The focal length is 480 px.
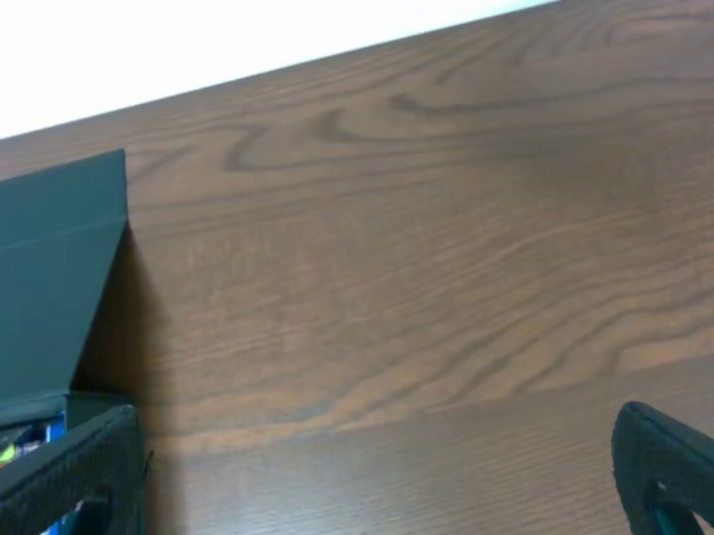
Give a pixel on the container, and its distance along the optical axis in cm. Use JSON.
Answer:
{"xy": [5, 297], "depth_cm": 42.3}

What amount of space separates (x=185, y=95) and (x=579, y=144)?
383 mm

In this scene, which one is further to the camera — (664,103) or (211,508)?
(664,103)

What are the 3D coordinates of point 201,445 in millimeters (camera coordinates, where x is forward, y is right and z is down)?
(392, -125, 143)

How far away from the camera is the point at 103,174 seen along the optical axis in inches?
18.93

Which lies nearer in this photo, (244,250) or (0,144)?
(244,250)

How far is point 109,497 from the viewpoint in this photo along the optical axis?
89 mm

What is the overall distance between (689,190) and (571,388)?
0.192 m

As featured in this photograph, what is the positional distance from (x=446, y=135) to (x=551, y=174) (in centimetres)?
9.7

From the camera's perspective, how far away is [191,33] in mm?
447

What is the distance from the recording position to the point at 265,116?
1.543ft

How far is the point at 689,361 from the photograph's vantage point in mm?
350

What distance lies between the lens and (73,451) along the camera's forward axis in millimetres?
79

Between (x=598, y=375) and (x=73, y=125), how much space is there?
549 mm

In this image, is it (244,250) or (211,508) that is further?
(244,250)

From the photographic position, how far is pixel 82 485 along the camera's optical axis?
81 millimetres

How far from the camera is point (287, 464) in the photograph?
0.376 m

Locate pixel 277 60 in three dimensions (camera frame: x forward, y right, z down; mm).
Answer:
(482, -79, -207)
